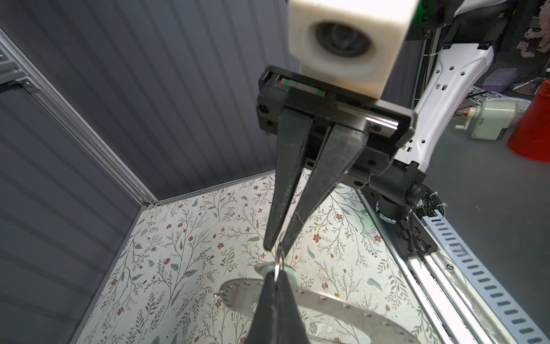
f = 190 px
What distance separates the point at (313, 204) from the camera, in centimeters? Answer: Approximately 11.1 centimeters.
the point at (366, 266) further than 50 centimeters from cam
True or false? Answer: false
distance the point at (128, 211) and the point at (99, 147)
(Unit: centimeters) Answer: approx 21.9 centimeters
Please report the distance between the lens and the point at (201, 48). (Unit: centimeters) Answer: Close to 48.3 centimeters.
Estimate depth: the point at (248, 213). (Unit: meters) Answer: The depth is 0.561 meters.
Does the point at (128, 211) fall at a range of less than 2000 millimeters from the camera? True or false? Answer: true
